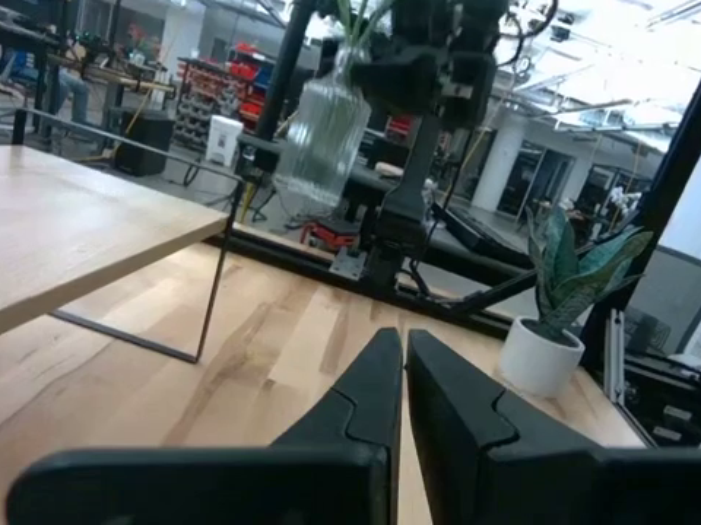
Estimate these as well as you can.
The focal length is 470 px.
How much farther the spot at (592, 401) is than the spot at (138, 368) from the camera: 9.5 in.
From where the picture was taken, the spot at (272, 425) is about 15.1 in away.
The photo places the spot at (232, 385) at a depth of 16.5 in.
Of the spot at (412, 305) and the spot at (371, 57), the more distant from the viewpoint is the spot at (412, 305).
Looking through the camera, the spot at (164, 409) is about 14.4 in away.
As the crow flies, the spot at (592, 401) to the spot at (272, 425) is 19.0 in.
